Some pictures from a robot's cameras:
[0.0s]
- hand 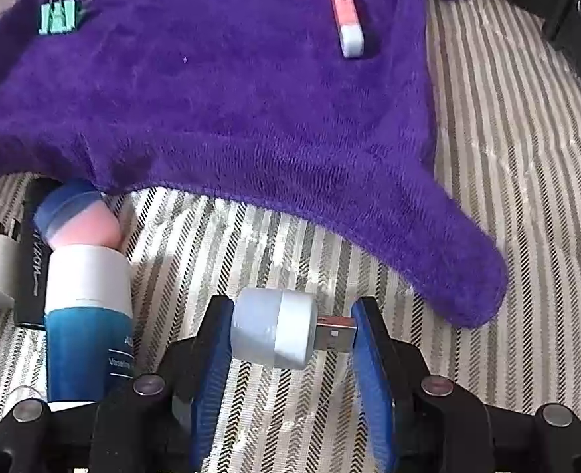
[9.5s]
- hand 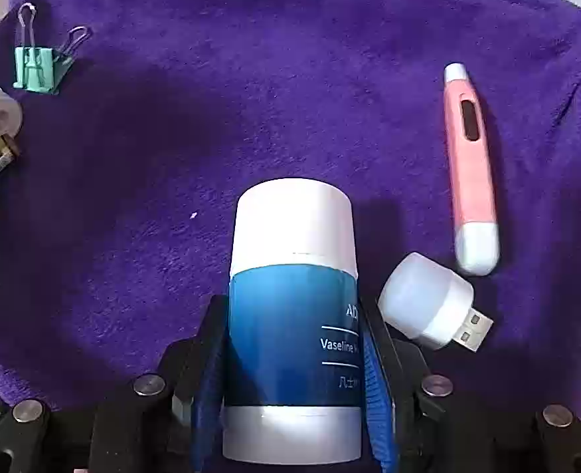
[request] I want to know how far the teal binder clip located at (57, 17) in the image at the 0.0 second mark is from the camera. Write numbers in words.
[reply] Two hundred fifty-nine millimetres
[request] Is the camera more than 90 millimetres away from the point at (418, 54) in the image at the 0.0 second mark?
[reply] Yep
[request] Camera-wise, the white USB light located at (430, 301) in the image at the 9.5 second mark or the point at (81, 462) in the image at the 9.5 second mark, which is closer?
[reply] The point at (81, 462) in the image at the 9.5 second mark
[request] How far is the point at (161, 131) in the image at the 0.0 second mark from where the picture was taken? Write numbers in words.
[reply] One hundred fifty-seven millimetres
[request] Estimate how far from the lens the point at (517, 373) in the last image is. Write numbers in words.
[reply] One hundred eight millimetres
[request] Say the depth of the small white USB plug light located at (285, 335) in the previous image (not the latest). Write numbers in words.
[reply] One hundred seven millimetres
